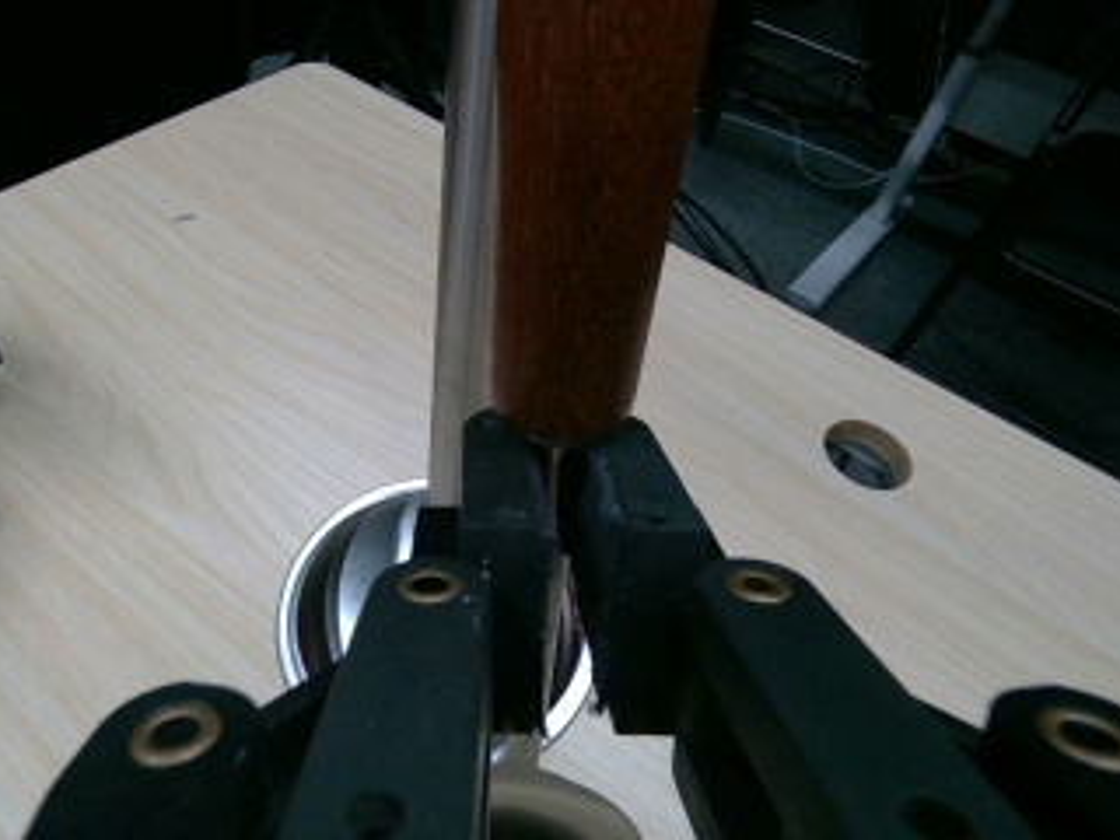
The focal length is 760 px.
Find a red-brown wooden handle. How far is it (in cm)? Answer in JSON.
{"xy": [600, 57], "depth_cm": 6.5}
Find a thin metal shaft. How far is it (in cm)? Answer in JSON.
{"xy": [463, 253], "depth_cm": 18.3}
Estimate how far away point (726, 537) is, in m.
0.388
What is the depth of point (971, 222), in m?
1.565
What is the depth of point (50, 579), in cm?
34.7
